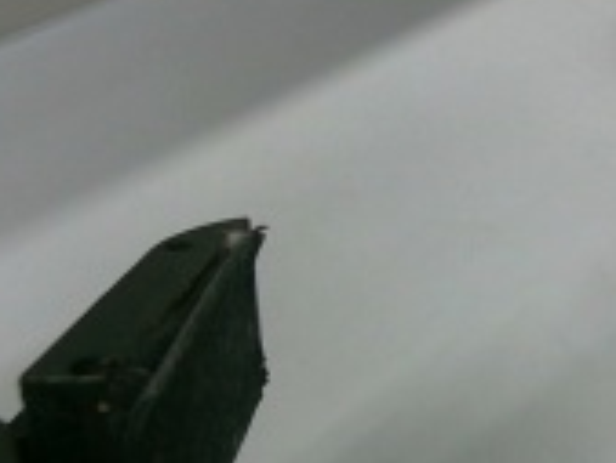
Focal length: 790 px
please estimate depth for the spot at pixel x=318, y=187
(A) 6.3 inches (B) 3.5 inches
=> (A)
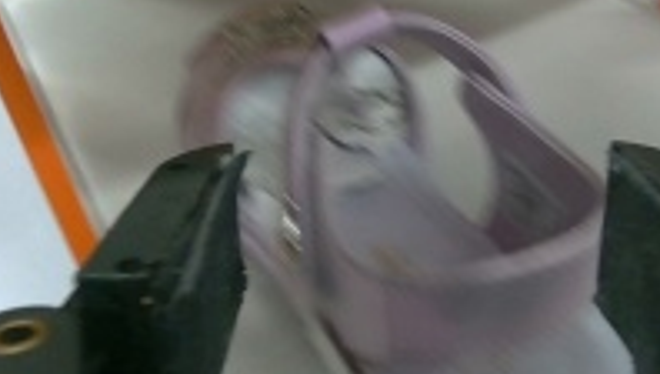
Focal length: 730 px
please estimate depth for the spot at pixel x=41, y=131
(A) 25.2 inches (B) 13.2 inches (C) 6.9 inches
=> (C)
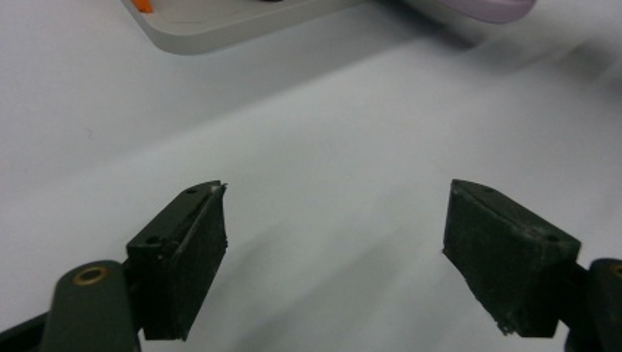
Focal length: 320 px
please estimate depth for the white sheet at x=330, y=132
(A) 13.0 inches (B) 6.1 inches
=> (B)
